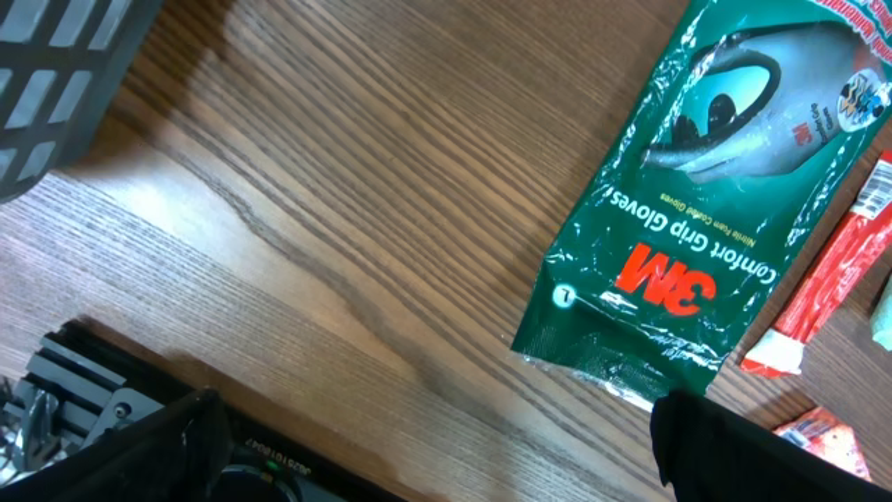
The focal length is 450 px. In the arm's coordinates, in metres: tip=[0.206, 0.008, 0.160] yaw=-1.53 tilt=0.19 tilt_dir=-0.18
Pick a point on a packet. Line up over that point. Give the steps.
Packet: pixel (859, 241)
Going straight down, the gripper lands at: (432, 229)
Offset right in the image: about 0.257 m
Offset up in the image: about -0.004 m
Image right, in the arm's axes = (cos(yaw), sin(yaw)) = (cos(-1.53), sin(-1.53)) = (0.041, -0.999)
Image up, in the arm's axes = (-sin(yaw), cos(yaw)) = (0.999, 0.041)
Move = offset right * image right + offset up * image up = 0.257 * (0.041, -0.999) + (-0.004) * (0.999, 0.041) = (0.007, -0.257) m
Target = tip + move = (0.206, 0.008) + (0.007, -0.257) = (0.213, -0.249) m
Length of the move = sqrt(0.007^2 + (-0.257)^2) = 0.257 m
Lined up to begin with (within 0.02 m)? 0.257 >= 0.02, so no
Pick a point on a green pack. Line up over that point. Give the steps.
Green pack: pixel (760, 113)
Going straight down, the gripper lands at: (432, 229)
Offset right in the image: about 0.173 m
Offset up in the image: about 0.068 m
Image right, in the arm's axes = (cos(yaw), sin(yaw)) = (cos(-1.53), sin(-1.53)) = (0.041, -0.999)
Image up, in the arm's axes = (-sin(yaw), cos(yaw)) = (0.999, 0.041)
Move = offset right * image right + offset up * image up = 0.173 * (0.041, -0.999) + 0.068 * (0.999, 0.041) = (0.075, -0.170) m
Target = tip + move = (0.206, 0.008) + (0.075, -0.170) = (0.281, -0.162) m
Length of the move = sqrt(0.075^2 + (-0.170)^2) = 0.186 m
Lined up to begin with (within 0.02 m)? 0.186 >= 0.02, so no
